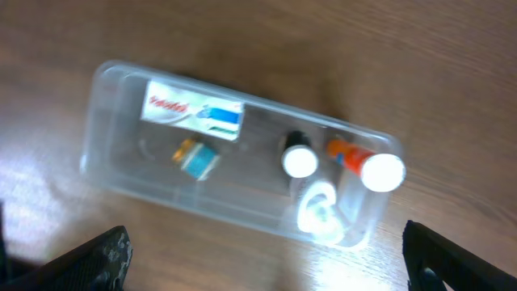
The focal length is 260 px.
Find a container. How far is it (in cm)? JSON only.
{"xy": [243, 197], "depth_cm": 38.0}
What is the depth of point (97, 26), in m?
0.351
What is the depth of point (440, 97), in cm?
35.2
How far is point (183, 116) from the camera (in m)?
0.329
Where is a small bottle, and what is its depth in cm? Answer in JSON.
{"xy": [380, 168], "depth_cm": 22.8}
